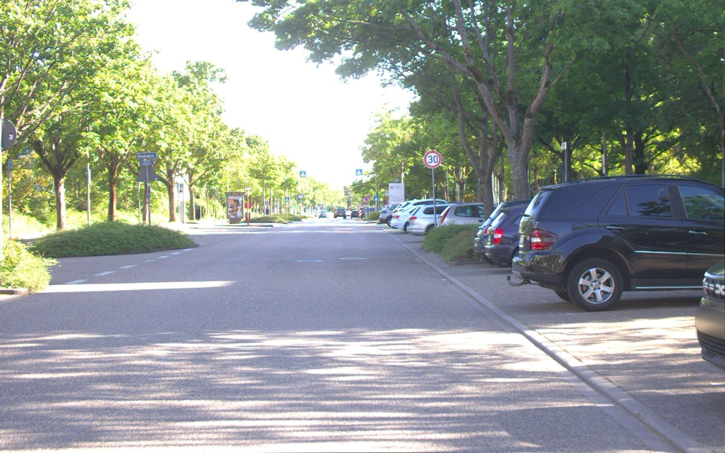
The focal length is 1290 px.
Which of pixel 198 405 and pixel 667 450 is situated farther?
pixel 198 405

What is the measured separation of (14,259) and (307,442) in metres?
16.1

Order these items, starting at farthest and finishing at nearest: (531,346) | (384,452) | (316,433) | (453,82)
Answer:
(453,82), (531,346), (316,433), (384,452)

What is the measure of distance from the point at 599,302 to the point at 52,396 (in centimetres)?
891

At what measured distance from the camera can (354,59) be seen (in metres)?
38.9

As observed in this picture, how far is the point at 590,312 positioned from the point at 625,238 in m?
1.07

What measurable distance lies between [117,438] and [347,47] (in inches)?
1039

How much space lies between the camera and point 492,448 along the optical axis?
806 centimetres

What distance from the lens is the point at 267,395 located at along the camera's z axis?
33.5 ft

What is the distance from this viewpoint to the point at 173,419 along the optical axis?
359 inches

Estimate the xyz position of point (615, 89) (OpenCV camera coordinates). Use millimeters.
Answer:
(8568, -4422, 43406)

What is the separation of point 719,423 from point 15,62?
40762 millimetres

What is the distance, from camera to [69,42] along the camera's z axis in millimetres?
42042

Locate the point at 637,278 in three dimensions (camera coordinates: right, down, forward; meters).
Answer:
(3.68, 0.74, 17.18)

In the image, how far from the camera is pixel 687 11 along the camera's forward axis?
29209mm

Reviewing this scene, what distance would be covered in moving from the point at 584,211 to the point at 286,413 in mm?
8739

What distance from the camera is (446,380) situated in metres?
11.0

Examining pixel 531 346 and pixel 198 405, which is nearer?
pixel 198 405

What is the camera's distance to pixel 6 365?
12.2 metres

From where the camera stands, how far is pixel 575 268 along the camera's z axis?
17.2 metres

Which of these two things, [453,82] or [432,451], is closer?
[432,451]

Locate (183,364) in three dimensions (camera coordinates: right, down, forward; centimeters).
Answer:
(-165, 133, 1213)

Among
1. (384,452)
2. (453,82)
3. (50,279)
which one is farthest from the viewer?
(453,82)
